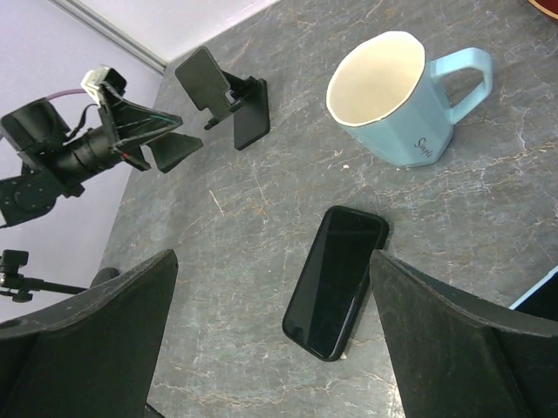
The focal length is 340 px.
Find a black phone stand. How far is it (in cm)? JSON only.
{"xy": [214, 89], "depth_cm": 47.9}
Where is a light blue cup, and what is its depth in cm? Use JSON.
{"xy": [386, 97], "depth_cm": 28.4}
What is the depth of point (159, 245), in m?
0.618
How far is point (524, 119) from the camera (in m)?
0.287
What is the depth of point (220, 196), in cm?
54.2
